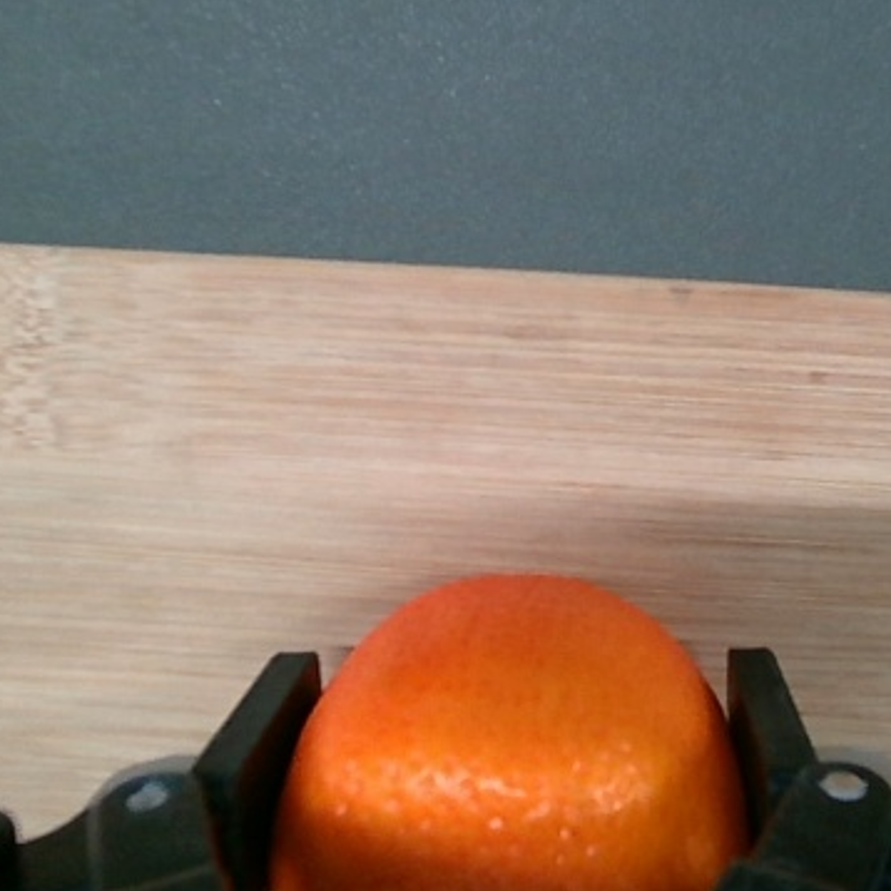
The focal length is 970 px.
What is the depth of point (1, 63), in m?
0.17
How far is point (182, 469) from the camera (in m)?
0.17
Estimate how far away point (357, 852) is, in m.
0.11
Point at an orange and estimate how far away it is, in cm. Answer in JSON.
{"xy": [516, 770], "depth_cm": 11.2}
